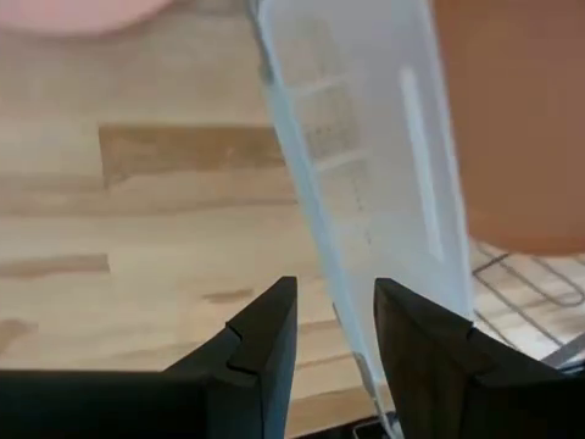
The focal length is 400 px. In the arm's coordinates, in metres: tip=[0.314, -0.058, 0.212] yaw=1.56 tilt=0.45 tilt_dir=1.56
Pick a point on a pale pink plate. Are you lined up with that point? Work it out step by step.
Pale pink plate: at (45, 17)
Spot straight below the gripper: (188, 162)
Error right in the picture: about -0.073 m
Error up in the picture: about 0.089 m
Picture right, in the arm's axes = (cos(yaw), sin(yaw)) = (cos(1.56), sin(1.56)) = (0.011, 1.000)
Picture up, in the arm's axes = (-sin(yaw), cos(yaw)) = (-1.000, 0.011)
Move = error right * picture right + error up * picture up = -0.073 * (0.011, 1.000) + 0.089 * (-1.000, 0.011) = (-0.090, -0.072) m
New position = tip + move = (0.314, -0.058) + (-0.090, -0.072) = (0.224, -0.130) m
Length of the move = sqrt((-0.090)^2 + (-0.072)^2) = 0.115 m
Lined up (within 0.02 m)? 0.115 >= 0.02, so no
